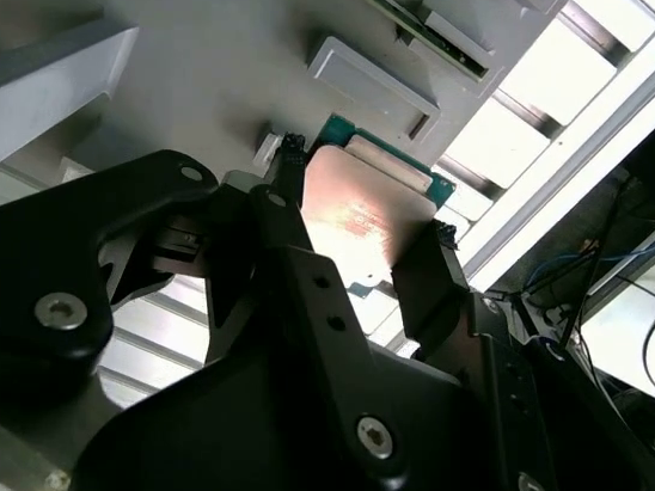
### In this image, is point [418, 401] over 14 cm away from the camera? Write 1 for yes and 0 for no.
0

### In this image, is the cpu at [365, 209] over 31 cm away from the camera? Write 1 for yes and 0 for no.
0

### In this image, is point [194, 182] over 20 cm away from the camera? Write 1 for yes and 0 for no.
0

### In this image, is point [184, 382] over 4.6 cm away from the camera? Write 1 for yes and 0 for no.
1

